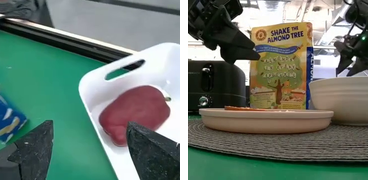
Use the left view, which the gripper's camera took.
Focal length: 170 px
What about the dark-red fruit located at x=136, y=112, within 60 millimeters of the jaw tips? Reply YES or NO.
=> NO
